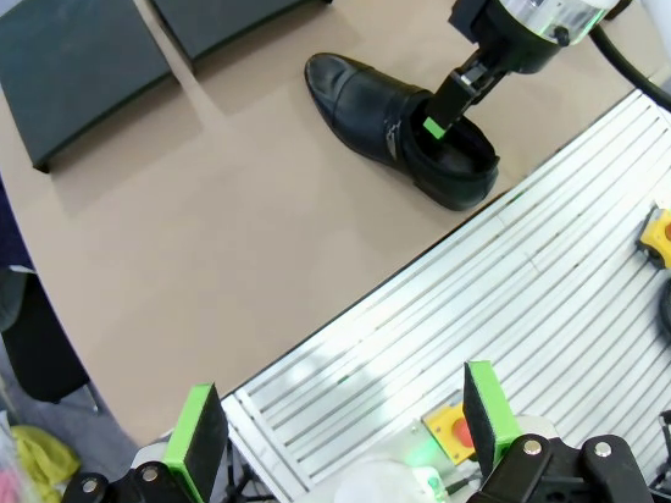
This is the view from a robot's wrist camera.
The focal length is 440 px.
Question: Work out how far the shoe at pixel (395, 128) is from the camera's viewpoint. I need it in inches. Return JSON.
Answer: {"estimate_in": 18.1}

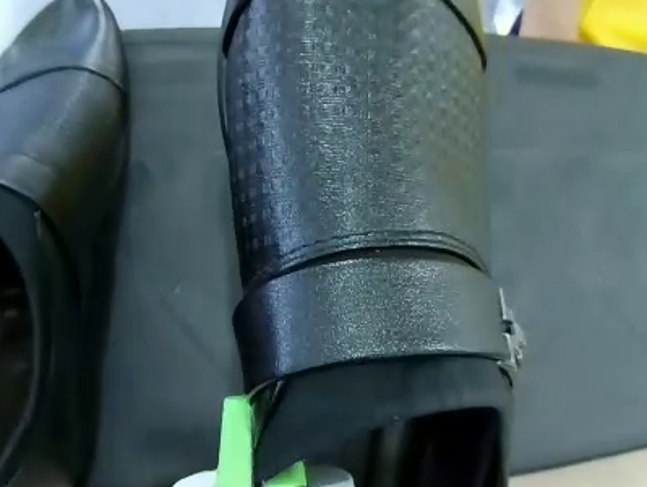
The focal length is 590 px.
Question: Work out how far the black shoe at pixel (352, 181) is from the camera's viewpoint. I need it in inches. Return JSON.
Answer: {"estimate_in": 4.7}

